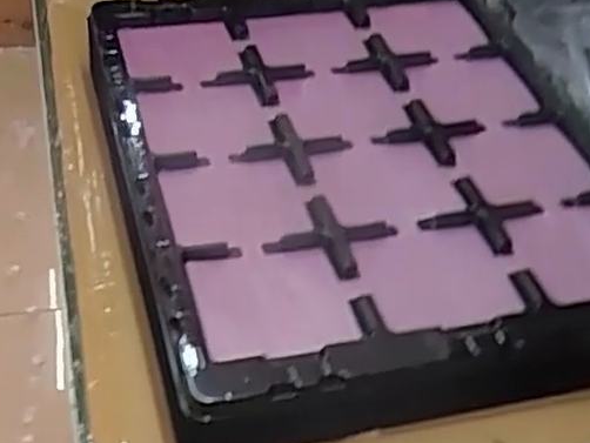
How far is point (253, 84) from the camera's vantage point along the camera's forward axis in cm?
61.4

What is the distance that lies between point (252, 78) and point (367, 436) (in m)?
0.278

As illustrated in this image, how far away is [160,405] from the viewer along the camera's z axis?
0.482m

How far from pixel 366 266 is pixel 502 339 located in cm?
8.9

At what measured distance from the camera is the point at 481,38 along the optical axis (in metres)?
0.679

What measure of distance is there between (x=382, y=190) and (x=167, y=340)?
190 mm

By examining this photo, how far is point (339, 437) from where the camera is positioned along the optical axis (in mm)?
483

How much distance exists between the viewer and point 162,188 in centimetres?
53.2

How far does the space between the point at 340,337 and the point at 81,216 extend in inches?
8.92

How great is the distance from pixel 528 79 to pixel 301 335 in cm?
30.9

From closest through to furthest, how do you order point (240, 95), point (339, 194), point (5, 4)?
point (339, 194), point (240, 95), point (5, 4)

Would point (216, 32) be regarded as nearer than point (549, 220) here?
No

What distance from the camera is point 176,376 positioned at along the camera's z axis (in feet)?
1.428

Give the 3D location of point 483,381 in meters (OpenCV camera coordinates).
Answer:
(0.110, 0.094, 0.502)

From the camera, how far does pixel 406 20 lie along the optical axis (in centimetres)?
68.9

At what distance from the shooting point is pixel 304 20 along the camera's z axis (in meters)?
0.677

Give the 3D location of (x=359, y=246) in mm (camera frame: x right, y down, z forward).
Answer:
(39, 15, 525)

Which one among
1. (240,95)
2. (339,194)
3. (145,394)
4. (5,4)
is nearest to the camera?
(145,394)

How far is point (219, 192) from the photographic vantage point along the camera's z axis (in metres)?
0.541

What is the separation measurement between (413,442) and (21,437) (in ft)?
2.933

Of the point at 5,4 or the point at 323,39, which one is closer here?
the point at 323,39

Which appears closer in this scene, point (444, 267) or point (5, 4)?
point (444, 267)

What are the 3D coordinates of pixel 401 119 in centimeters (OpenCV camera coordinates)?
(7.6, -7.6, 61.2)
